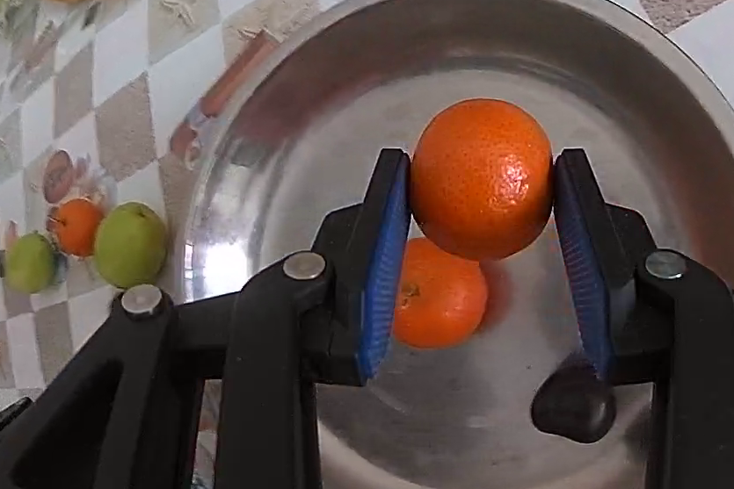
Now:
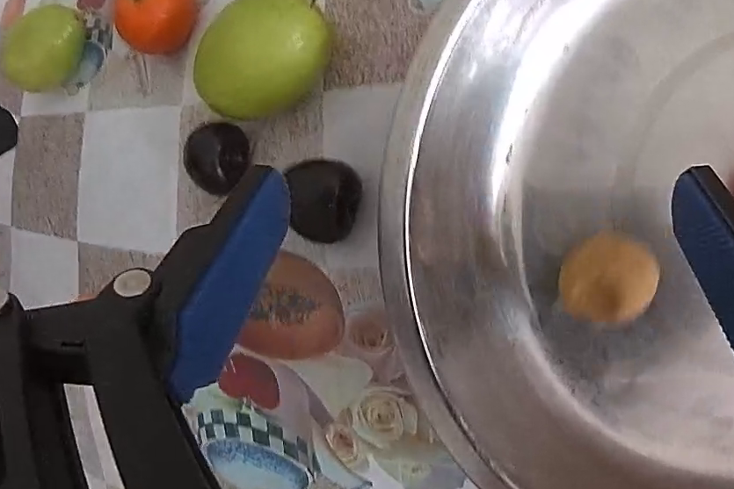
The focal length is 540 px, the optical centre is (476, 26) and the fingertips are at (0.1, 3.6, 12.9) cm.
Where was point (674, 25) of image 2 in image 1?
[347, 174]
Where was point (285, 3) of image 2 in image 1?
[123, 217]
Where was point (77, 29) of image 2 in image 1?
[46, 246]
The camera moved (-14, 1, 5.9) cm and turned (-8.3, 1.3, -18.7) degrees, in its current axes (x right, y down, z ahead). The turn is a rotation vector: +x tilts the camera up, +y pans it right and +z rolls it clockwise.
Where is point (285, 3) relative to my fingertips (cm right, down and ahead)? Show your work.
Match in image 1: (123, 217)
Lens distortion: too large to triangulate
Estimated depth ~ 16.2 cm
Right of the camera ~ -6.0 cm
Down from the camera ~ -0.7 cm
Offset = (right, down, depth) - fingertips = (-6.0, -0.7, 16.2) - (0.1, 3.6, 12.9) = (-6.1, -4.3, 3.3) cm
Between the fingers? no
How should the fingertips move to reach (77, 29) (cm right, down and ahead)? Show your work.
Match in image 1: (46, 246)
Lens distortion: too large to triangulate
Estimated depth ~ 20.1 cm
Right of the camera ~ -18.5 cm
Down from the camera ~ 0.1 cm
Offset = (right, down, depth) - fingertips = (-18.5, 0.1, 20.1) - (0.1, 3.6, 12.9) = (-18.6, -3.5, 7.2) cm
Between the fingers? no
